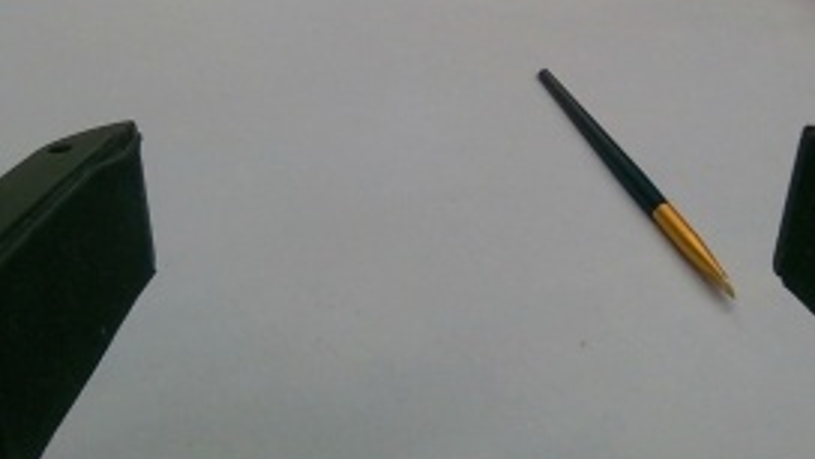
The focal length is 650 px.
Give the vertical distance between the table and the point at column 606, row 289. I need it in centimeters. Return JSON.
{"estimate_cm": 0.0}
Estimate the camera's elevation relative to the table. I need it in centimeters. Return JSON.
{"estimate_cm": 15.2}
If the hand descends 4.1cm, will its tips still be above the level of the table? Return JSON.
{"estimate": true}
